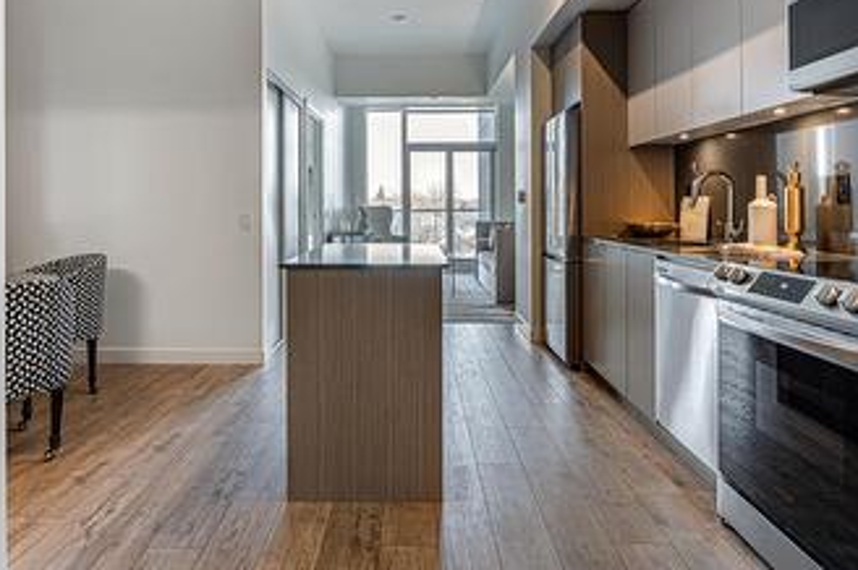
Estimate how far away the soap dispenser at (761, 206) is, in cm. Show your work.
Edge pixels: (762, 174), (761, 247)
Real span ~ 33.2 cm
Span in pixels = sqrt((762 - 761)**2 + (247 - 174)**2) = 73 px
Focal length ~ 720 px
Distance = focal length * real span / span in pixels = 720 * 33.2 / 73 = 327.5 cm
